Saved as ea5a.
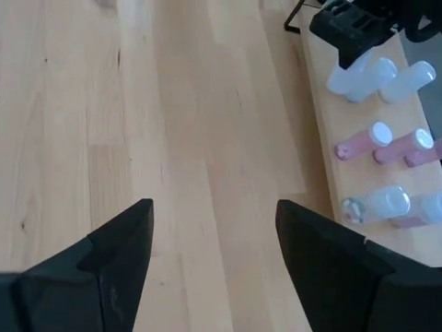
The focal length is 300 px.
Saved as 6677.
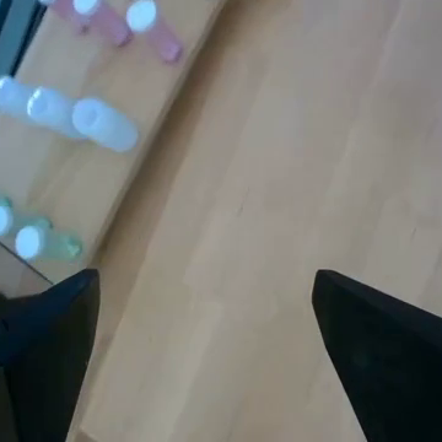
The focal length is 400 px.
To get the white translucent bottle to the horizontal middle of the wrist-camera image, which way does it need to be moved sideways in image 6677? Right
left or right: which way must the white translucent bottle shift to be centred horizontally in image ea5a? Left
